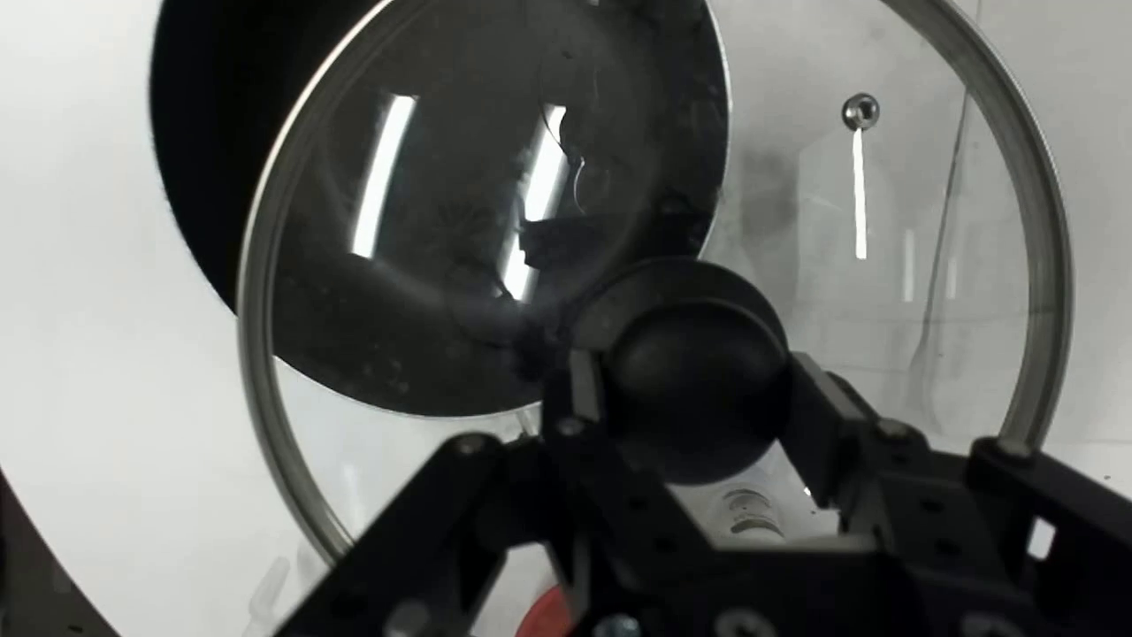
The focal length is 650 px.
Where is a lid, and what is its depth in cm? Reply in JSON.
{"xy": [532, 142], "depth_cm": 19.7}
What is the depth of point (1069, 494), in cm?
10.7
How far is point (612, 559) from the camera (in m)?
0.090
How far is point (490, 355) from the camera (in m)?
0.210
